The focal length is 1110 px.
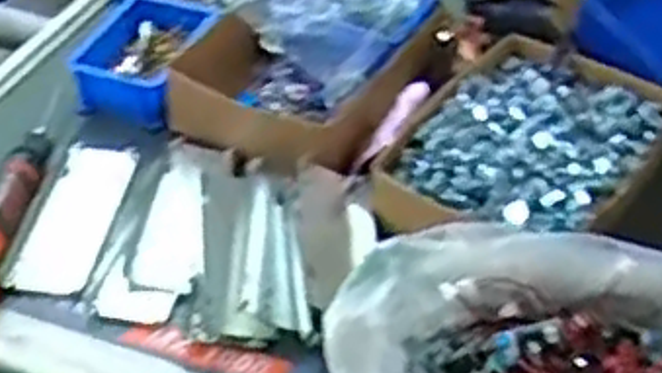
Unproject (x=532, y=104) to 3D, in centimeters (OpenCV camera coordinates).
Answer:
(18.3, -7.5, 100.1)

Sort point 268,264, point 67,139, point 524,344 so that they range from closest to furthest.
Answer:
1. point 524,344
2. point 268,264
3. point 67,139

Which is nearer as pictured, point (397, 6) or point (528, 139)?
point (528, 139)

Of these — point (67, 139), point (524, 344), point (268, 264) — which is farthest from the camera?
point (67, 139)

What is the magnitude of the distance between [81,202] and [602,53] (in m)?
0.512

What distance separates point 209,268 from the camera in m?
0.896

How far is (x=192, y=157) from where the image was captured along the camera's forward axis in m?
1.024

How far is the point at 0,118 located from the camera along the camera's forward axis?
1.058 meters

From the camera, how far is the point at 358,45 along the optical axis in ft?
3.576

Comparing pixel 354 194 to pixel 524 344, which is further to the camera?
pixel 354 194

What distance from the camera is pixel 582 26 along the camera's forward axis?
1.092m

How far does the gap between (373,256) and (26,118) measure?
0.420m

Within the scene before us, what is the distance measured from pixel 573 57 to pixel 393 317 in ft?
1.328

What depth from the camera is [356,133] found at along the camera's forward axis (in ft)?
3.381

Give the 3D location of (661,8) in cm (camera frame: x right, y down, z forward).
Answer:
(30.6, -16.5, 101.7)

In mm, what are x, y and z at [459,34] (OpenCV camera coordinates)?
(139, -164, 1189)

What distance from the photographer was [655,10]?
1017 millimetres

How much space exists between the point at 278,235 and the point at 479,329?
0.628 feet

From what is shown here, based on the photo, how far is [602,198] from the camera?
92.6 cm

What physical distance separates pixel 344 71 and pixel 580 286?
1.212 feet

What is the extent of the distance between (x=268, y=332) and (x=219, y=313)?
1.65 inches

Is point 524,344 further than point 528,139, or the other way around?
point 528,139

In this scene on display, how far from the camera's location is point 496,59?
1061 mm
